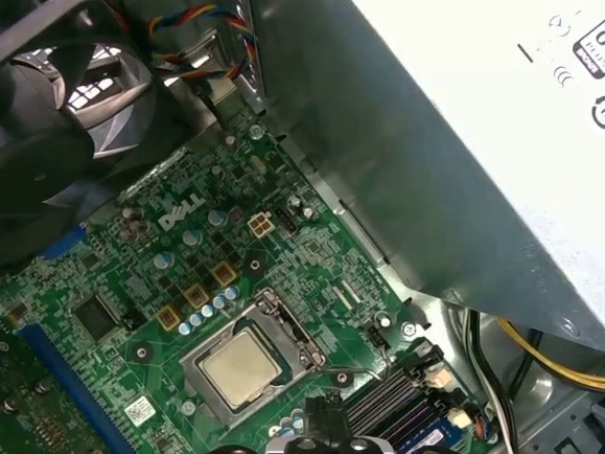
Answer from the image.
far object the surface at (280,272) vs the surface at (49,111) - the surface at (280,272)
the surface at (106,262) z distance from camera - 21.7 centimeters
true distance the surface at (494,113) to the surface at (507,413) - 19.0 centimeters
